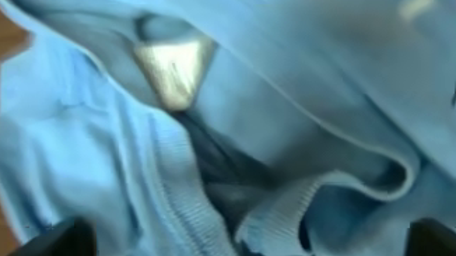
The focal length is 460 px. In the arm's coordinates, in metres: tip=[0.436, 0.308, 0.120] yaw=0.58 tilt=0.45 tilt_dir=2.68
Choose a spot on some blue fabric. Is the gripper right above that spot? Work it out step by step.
Blue fabric: at (354, 128)
Where the gripper would land: (298, 160)
Error right in the picture ~ 0.019 m
Error up in the picture ~ 0.015 m
Picture right, in the arm's axes = (cos(yaw), sin(yaw)) = (cos(0.58), sin(0.58)) = (0.836, 0.548)
Picture up, in the arm's axes = (-sin(yaw), cos(yaw)) = (-0.548, 0.836)
Move = error right * picture right + error up * picture up = 0.019 * (0.836, 0.548) + 0.015 * (-0.548, 0.836) = (0.008, 0.023) m
Goal = tip + move = (0.436, 0.308) + (0.008, 0.023) = (0.444, 0.331) m
Distance to move = sqrt(0.008**2 + 0.023**2) = 0.024 m
Lined up (within 0.02 m)? 0.024 >= 0.02, so no
